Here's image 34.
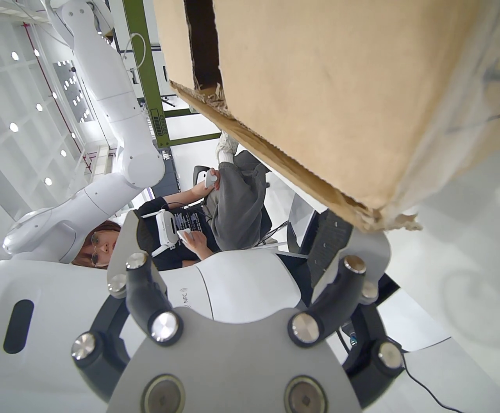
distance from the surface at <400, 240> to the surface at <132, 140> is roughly 515 mm
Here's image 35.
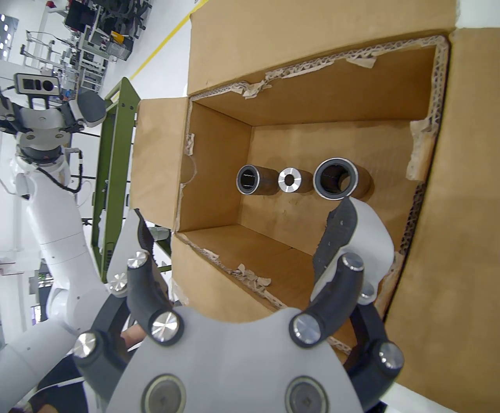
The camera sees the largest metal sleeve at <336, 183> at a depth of 260 mm.
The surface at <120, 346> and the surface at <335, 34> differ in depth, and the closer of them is the surface at <120, 346>.
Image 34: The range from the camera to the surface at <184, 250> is 887 mm.
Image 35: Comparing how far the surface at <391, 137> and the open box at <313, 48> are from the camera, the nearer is the open box at <313, 48>.
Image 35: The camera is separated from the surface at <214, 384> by 46 mm.
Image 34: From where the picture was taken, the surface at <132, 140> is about 420 mm away.
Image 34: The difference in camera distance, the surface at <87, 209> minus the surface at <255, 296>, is 77 mm.
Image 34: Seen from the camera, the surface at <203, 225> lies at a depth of 916 mm.
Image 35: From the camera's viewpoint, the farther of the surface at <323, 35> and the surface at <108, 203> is the surface at <108, 203>.
